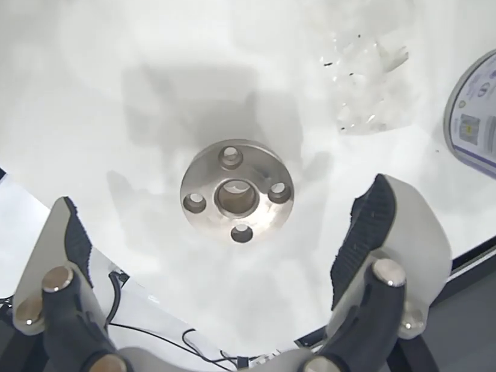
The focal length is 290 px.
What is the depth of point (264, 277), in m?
0.188
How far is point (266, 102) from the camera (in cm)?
14.3
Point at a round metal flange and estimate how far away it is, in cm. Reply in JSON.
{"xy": [237, 193], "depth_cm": 14.7}
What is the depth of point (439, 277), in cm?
7.9
